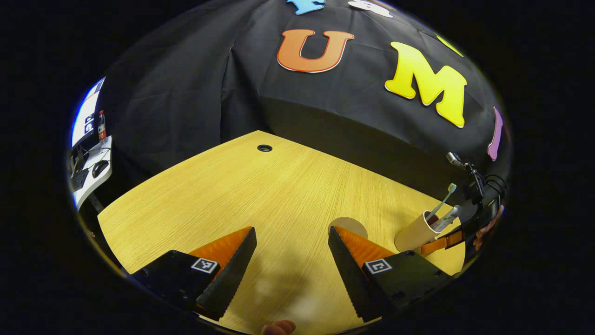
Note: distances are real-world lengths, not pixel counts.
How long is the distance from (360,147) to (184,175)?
0.554 m

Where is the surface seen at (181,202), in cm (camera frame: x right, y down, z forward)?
(-23.1, 7.2, 23.1)

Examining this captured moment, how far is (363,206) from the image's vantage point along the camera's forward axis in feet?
1.094

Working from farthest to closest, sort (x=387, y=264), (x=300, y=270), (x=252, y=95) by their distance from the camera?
(x=252, y=95)
(x=300, y=270)
(x=387, y=264)

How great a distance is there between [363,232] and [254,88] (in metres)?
0.678

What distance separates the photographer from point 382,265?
0.062 metres

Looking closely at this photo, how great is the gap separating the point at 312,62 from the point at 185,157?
0.743 m

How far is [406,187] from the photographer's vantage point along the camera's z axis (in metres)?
0.457

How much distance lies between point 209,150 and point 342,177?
1.393 feet

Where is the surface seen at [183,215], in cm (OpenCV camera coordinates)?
(-21.1, 9.3, 21.0)

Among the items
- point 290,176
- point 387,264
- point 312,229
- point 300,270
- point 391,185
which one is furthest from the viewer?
point 391,185

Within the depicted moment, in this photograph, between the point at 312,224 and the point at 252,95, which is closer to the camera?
the point at 312,224

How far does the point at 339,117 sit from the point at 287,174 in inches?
11.38

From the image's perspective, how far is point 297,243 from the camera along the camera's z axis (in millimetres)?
230

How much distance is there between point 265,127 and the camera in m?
0.615

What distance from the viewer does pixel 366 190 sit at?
1.272 feet

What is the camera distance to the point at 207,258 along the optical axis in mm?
76

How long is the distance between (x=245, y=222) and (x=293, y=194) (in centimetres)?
13.0

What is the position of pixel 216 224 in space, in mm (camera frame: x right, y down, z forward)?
(-141, 106, 223)

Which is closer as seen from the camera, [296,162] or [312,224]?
[312,224]

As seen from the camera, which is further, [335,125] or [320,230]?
[335,125]

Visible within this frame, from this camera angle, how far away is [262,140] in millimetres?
541

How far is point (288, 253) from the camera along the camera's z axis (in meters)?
0.209
